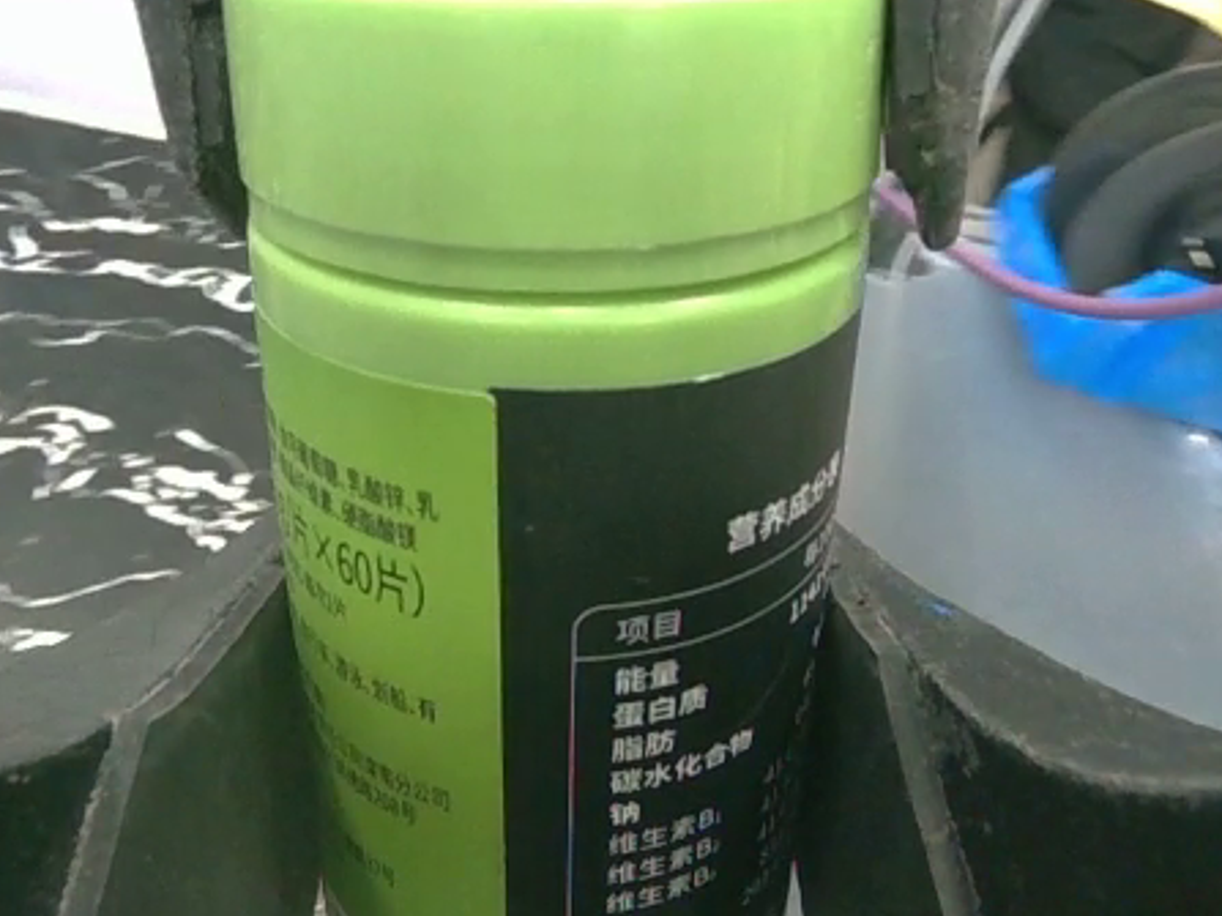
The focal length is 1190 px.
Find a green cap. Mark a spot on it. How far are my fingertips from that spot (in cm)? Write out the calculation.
Where the fingertips would meet: pixel (555, 505), depth ~ 14.9 cm
Green cap: pixel (559, 108), depth ~ 7.0 cm
Ahead = object depth - fingertip depth = 7.0 - 14.9 = -7.9 cm
Right of the fingertips ~ 0.1 cm
Down from the fingertips ~ -3.3 cm
Total distance = sqrt(ahead**2 + right**2 + down**2) = sqrt((-7.9)**2 + 0.1**2 + (-3.3)**2) = 8.6 cm
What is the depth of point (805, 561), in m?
0.095
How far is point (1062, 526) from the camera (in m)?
0.713
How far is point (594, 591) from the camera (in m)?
0.085
